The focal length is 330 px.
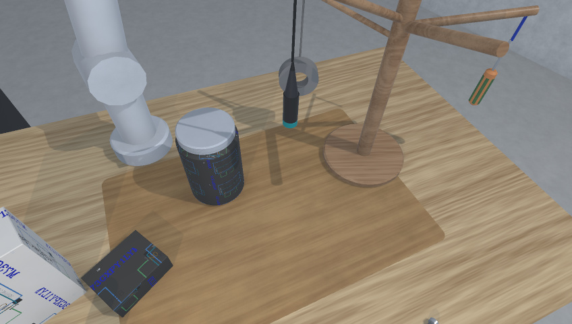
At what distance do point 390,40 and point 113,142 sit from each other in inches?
18.45

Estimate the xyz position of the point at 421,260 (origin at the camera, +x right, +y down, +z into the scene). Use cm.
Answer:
(19.7, 14.3, 48.3)

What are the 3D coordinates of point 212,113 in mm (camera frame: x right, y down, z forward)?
(-104, -69, 468)

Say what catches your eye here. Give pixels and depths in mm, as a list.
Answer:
- screwdriver (484,84): 480 mm
- marker (291,100): 354 mm
- box (127,273): 427 mm

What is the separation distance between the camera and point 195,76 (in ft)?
7.153

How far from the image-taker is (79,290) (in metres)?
0.430

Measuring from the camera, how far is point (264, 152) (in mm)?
608

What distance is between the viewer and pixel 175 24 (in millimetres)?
2592

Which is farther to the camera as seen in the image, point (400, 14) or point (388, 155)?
point (388, 155)

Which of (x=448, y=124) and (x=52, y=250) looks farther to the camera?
(x=448, y=124)

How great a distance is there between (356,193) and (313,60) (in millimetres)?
1935

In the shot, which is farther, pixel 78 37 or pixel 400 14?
pixel 78 37

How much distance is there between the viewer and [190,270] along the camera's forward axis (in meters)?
0.465

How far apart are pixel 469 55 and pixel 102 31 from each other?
8.569 feet

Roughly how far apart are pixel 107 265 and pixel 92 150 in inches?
10.19

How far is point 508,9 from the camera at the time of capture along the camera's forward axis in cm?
40.1

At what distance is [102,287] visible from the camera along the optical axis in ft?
1.362

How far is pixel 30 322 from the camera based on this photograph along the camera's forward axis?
400mm
